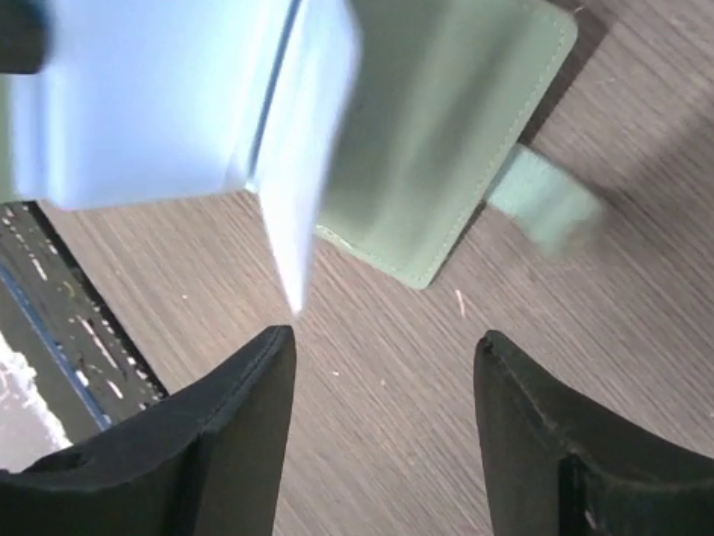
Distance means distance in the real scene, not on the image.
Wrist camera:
> What is the distance between pixel <692, 365> and pixel <711, 129>, measured point to point?
Approximately 2.6 in.
> Give me the depth of pixel <221, 391>.
Approximately 4.1 in.
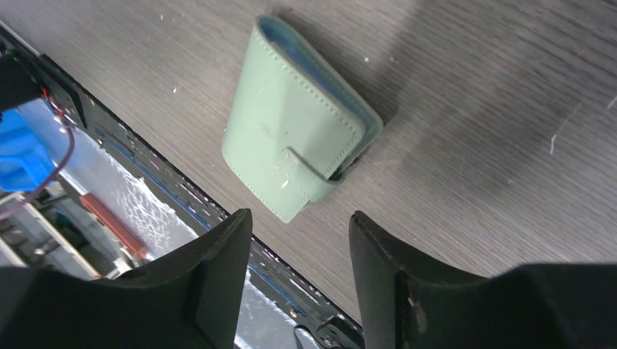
> What is the distance between pixel <395, 61> and pixel <107, 68>, measured point to point?
Approximately 11.5 in.
> Give me the depth of pixel <409, 292>.
Approximately 2.6 in.
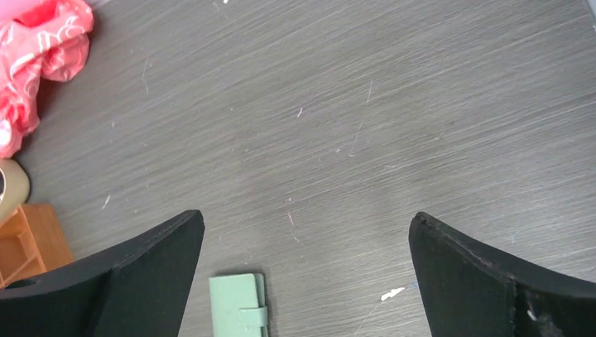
> What is the distance between pixel <553, 121> and pixel <185, 8>, measured point to point?
Approximately 20.2 in.
> Give me the depth of pixel <444, 156>.
Approximately 15.6 in.
